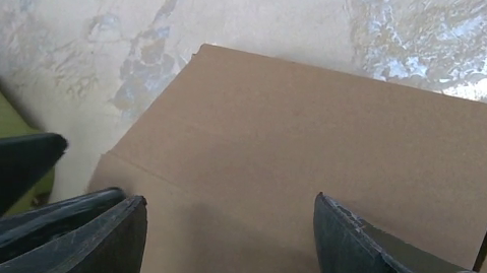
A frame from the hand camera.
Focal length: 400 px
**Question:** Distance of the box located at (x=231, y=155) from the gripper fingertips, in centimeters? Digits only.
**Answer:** 4.5

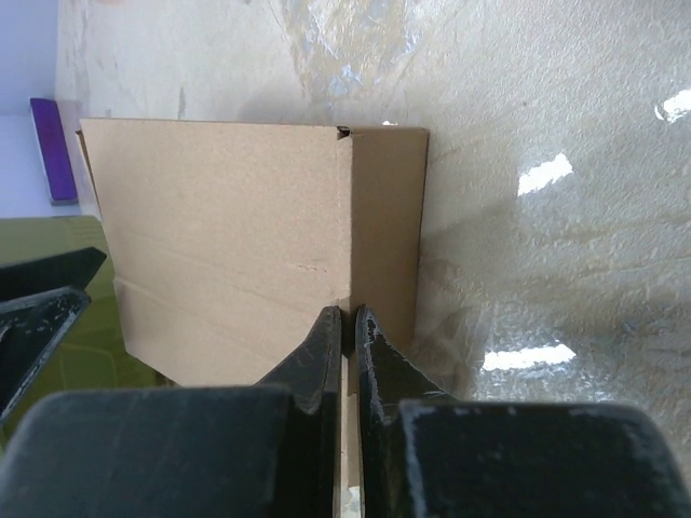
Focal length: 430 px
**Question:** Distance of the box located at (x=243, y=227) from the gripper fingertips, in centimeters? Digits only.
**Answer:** 5.3

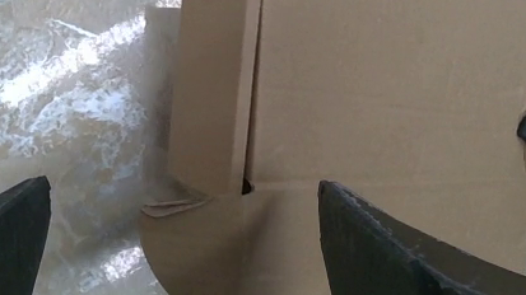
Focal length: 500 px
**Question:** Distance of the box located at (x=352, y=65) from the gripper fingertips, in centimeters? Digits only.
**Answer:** 8.3

